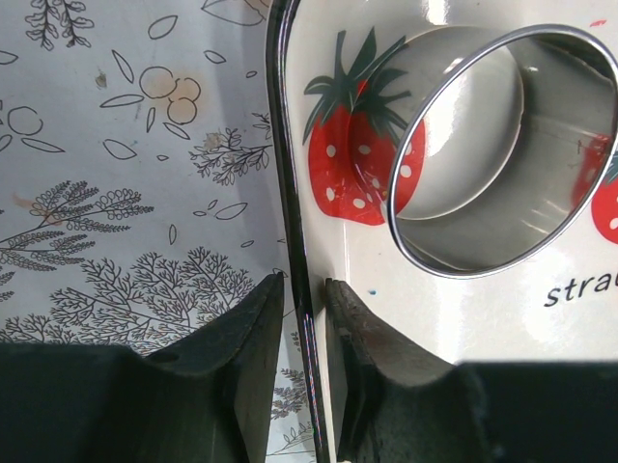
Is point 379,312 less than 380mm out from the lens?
yes
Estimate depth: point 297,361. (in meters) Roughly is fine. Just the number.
0.18
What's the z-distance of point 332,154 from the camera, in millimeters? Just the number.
135
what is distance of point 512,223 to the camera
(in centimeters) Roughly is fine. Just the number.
15
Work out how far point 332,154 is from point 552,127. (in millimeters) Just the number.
76
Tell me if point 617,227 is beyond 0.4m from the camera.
no
